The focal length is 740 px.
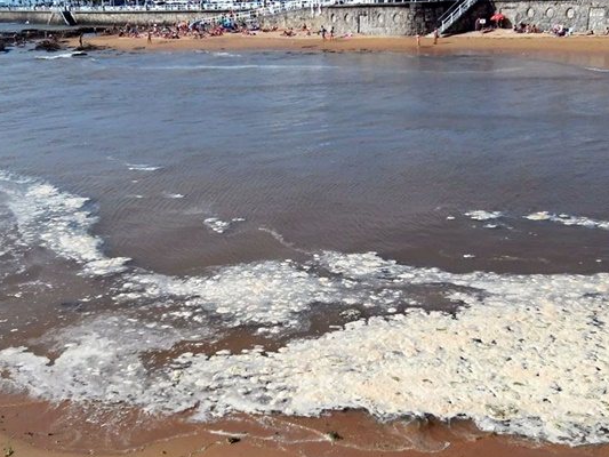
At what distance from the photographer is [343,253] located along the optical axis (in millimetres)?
10532

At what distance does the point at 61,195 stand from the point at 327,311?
7577 millimetres

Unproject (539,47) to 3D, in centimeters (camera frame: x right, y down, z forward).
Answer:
(1292, -994, 4016)

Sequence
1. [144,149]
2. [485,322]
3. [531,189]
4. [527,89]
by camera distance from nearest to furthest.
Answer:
[485,322] < [531,189] < [144,149] < [527,89]

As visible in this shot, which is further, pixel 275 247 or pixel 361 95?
pixel 361 95

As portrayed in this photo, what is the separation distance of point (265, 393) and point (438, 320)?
2276 millimetres

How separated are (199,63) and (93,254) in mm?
33815

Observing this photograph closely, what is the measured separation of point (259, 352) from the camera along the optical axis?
7783 millimetres

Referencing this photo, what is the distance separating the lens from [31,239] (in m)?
11.8

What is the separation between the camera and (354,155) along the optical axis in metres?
16.5

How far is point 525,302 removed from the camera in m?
8.52

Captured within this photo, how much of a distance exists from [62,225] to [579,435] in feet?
30.0

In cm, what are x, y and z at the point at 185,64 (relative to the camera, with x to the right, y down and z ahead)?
(-681, -942, 4285)

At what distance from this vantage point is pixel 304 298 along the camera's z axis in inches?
356

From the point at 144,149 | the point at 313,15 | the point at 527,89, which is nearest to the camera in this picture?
the point at 144,149

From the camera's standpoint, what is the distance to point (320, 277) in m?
9.69

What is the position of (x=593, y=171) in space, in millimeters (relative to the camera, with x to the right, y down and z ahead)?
(5690, -1114, 14352)

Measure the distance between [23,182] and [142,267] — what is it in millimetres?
6262

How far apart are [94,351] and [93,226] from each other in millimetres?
4586

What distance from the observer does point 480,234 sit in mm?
11018

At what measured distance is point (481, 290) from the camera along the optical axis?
8.98 m

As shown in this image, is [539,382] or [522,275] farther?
[522,275]

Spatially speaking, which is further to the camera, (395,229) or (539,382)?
(395,229)
